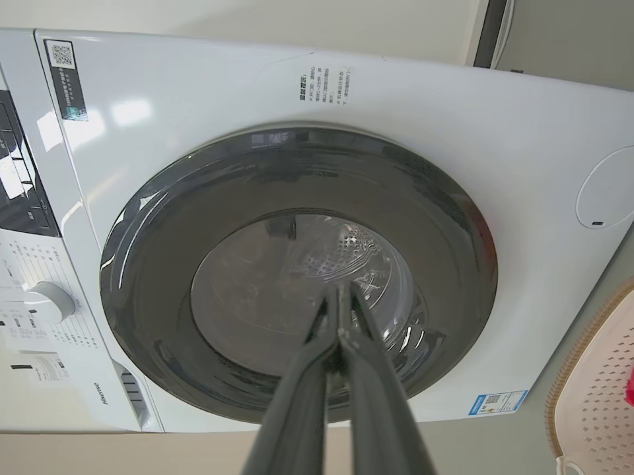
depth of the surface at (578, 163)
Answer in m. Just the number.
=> 0.313
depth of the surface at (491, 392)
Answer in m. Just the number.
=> 0.510
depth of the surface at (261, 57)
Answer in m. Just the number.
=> 0.264
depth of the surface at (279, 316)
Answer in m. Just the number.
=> 0.456
